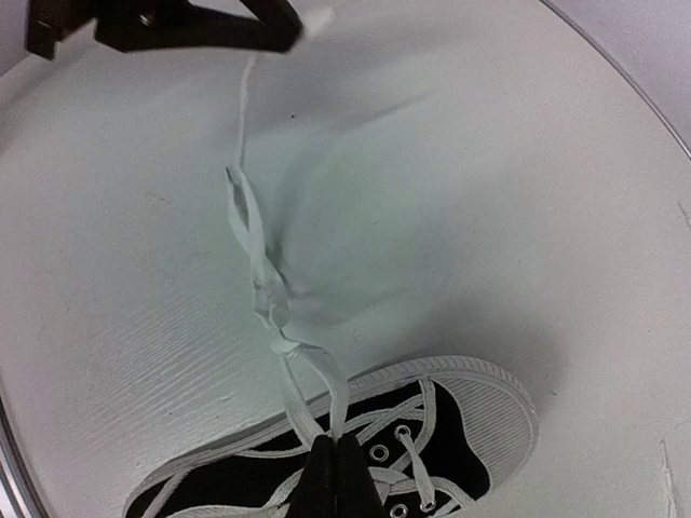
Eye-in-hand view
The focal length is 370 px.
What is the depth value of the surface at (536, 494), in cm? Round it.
Approx. 19 cm.
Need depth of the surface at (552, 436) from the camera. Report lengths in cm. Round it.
Approx. 20 cm.
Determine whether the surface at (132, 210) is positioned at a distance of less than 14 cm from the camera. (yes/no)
No.
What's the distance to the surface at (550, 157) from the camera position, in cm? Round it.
Approx. 27 cm.
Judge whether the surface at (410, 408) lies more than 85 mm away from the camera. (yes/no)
Yes.
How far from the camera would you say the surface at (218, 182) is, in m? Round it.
Approx. 0.26 m.
